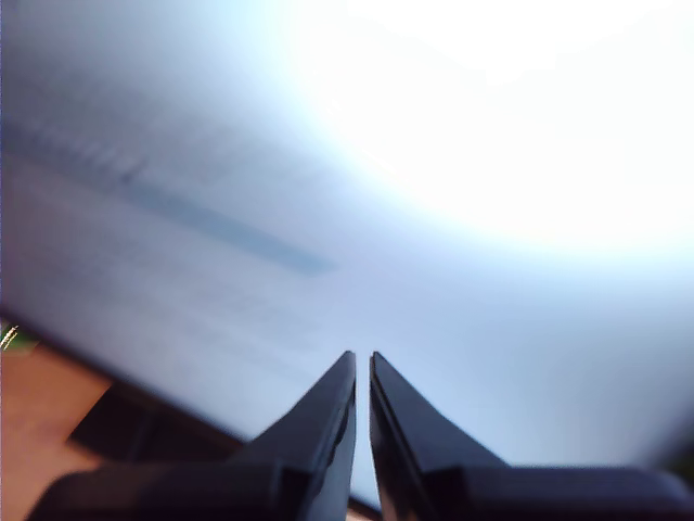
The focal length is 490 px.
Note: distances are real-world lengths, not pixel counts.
point column 60, row 208 distance from point column 40, row 179: 17 mm
viewer distance to point column 319, row 121: 153 mm
distance from camera to point column 40, row 179: 236 mm
camera-to-point column 59, row 472 distance: 422 mm
deeper object, point column 509, row 340 vs point column 60, row 208: point column 60, row 208
point column 69, row 35 depth: 173 mm
